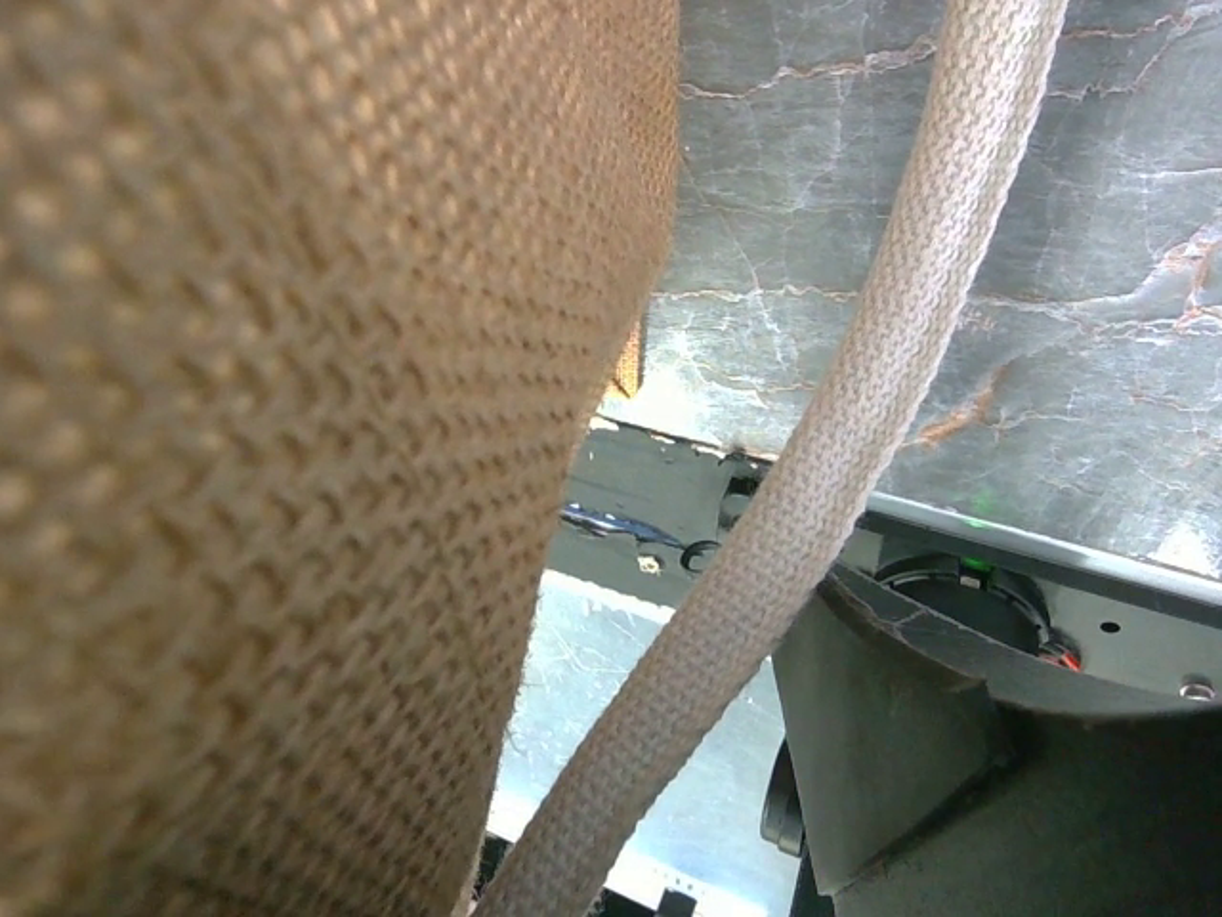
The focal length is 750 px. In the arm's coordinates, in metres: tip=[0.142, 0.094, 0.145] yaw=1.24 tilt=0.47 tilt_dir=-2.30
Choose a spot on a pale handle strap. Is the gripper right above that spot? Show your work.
Pale handle strap: at (995, 46)
Going straight down, the gripper lands at: (781, 261)
Error right in the picture ~ 0.044 m
Error up in the picture ~ 0.090 m
Picture right, in the arm's axes = (cos(yaw), sin(yaw)) = (cos(1.24), sin(1.24)) = (0.325, 0.946)
Picture up, in the arm's axes = (-sin(yaw), cos(yaw)) = (-0.946, 0.325)
Move = error right * picture right + error up * picture up = 0.044 * (0.325, 0.946) + 0.090 * (-0.946, 0.325) = (-0.071, 0.071) m
Goal = tip + move = (0.142, 0.094) + (-0.071, 0.071) = (0.071, 0.165) m
Length of the move = sqrt((-0.071)**2 + 0.071**2) = 0.100 m
Lined up (within 0.02 m)? 0.100 >= 0.02, so no
